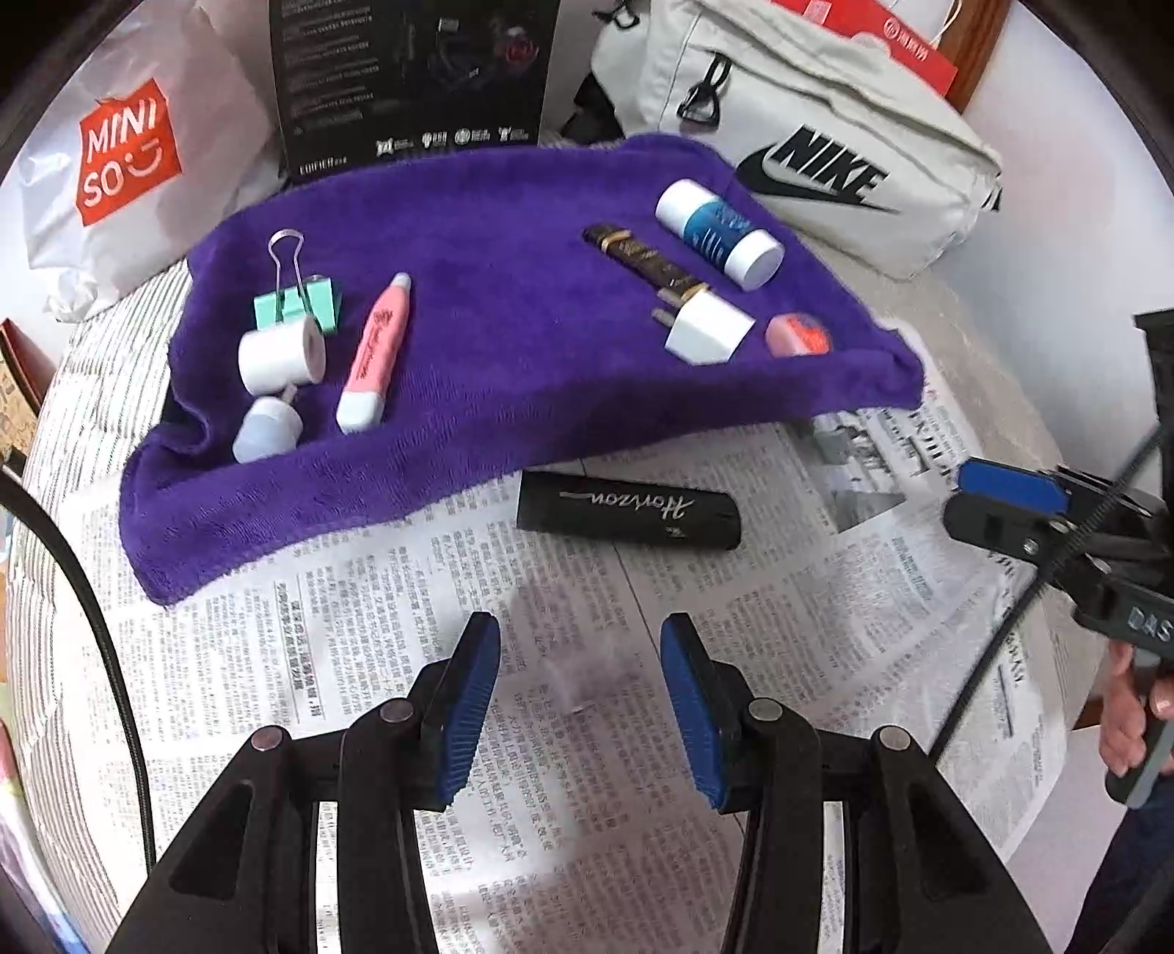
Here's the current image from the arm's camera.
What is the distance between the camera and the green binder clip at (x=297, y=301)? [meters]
About 0.159 meters.
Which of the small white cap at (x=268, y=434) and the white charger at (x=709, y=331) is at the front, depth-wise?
It looks like the small white cap is nearer.
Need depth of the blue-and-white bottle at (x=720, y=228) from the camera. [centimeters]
20.6 centimeters from the camera.
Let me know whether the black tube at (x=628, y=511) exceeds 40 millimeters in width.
No.
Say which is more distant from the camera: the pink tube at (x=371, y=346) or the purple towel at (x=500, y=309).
The purple towel, by depth.
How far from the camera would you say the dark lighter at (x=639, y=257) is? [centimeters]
Its depth is about 20.8 centimeters.
